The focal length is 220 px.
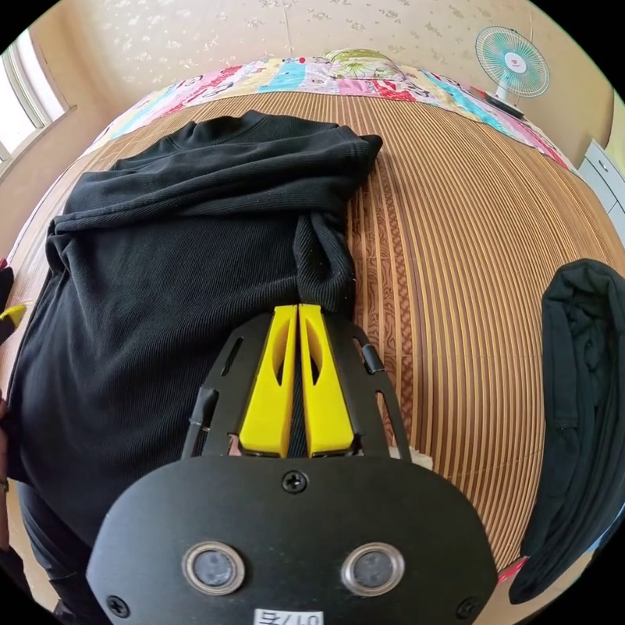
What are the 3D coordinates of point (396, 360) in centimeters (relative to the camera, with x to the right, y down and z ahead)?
(5.9, 3.3, 14.5)

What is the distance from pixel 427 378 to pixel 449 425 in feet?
0.125

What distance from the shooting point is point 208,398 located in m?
0.068

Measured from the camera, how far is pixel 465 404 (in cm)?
12.8

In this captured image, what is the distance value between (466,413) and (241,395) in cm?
15.2

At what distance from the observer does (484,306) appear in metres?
0.153

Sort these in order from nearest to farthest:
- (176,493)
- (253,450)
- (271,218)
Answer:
(176,493) < (253,450) < (271,218)

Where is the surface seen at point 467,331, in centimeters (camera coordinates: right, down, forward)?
(12.1, 1.4, 14.7)

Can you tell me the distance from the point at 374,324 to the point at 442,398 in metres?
0.072

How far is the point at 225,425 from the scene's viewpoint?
60 millimetres

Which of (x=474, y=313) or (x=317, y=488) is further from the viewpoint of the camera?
(x=474, y=313)

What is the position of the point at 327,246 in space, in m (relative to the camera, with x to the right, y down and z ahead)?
(0.011, -0.049, 0.157)

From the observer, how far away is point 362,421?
6.6 cm

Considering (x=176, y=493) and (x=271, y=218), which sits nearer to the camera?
(x=176, y=493)

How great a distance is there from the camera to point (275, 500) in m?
0.039

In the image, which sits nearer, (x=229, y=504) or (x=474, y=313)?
(x=229, y=504)

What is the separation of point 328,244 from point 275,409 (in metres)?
0.124

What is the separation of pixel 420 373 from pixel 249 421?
0.123m

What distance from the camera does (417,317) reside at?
0.508 ft

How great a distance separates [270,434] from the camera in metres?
0.060

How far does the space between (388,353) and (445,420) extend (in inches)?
2.51

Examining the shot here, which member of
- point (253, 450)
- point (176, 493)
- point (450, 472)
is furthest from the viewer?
point (450, 472)

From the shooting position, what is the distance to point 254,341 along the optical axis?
0.093m
